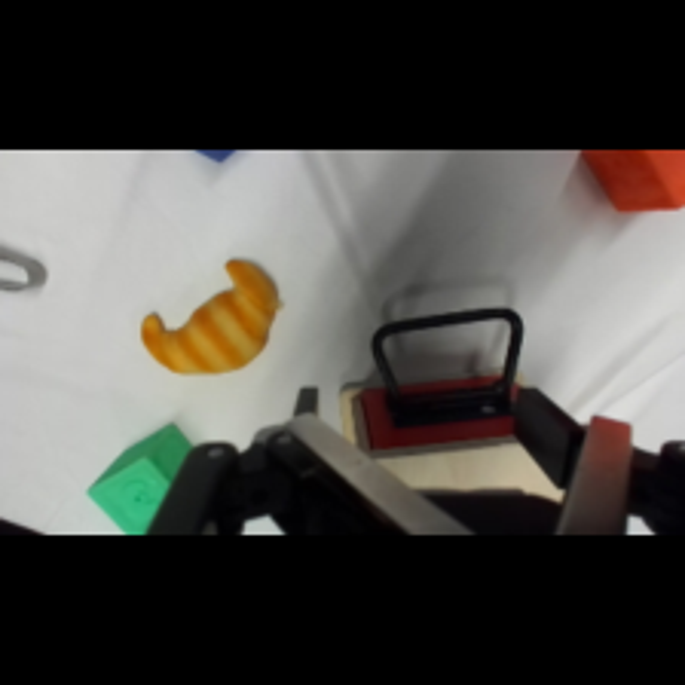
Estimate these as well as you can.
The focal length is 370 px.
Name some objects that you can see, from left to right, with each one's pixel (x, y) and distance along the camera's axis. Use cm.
1. gray metal ring: [35, 270], 27.7 cm
2. green block: [136, 484], 28.0 cm
3. toy croissant: [230, 328], 27.2 cm
4. red block: [383, 432], 25.1 cm
5. red block: [631, 178], 25.0 cm

